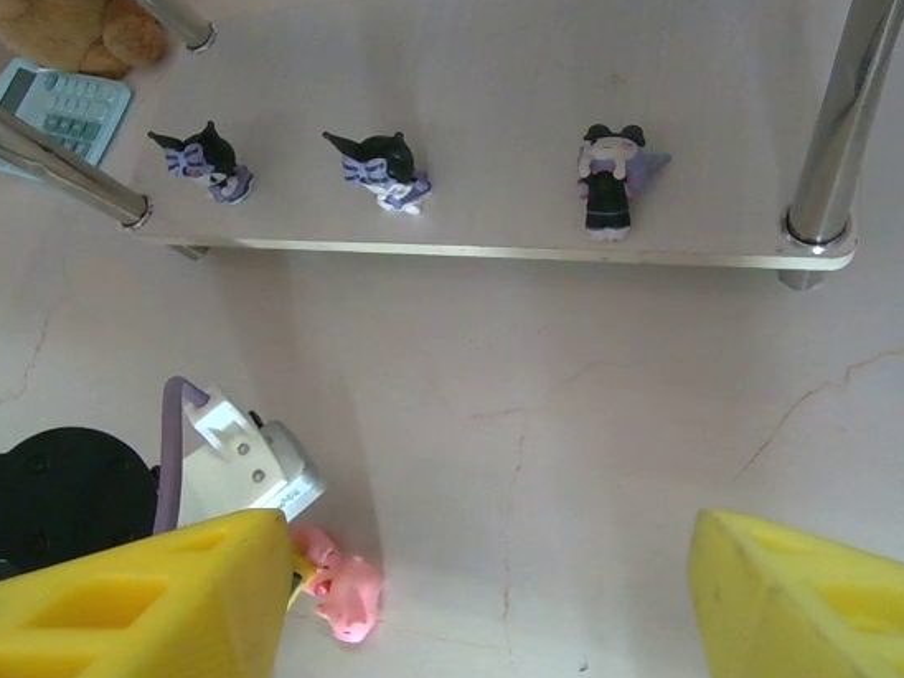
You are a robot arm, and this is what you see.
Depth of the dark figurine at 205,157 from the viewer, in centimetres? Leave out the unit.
40.8

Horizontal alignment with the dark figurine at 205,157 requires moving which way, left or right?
left

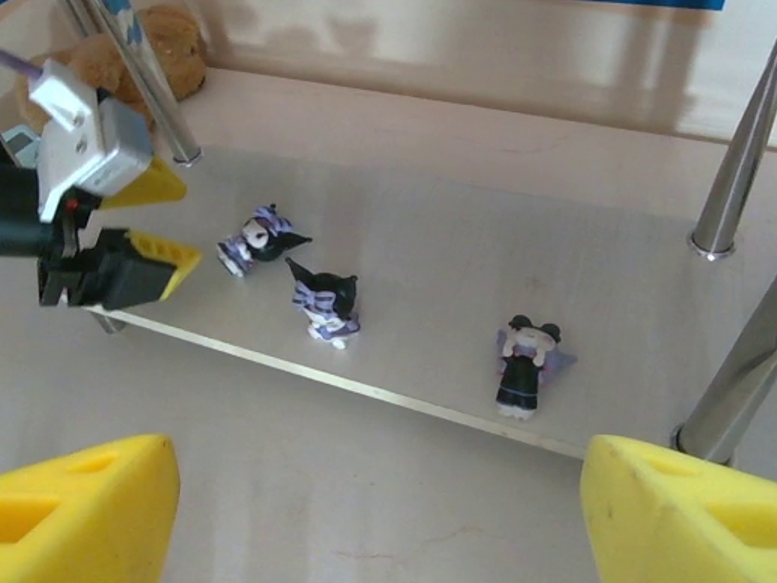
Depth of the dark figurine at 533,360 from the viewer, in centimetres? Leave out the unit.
33.6

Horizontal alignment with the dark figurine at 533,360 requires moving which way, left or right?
right

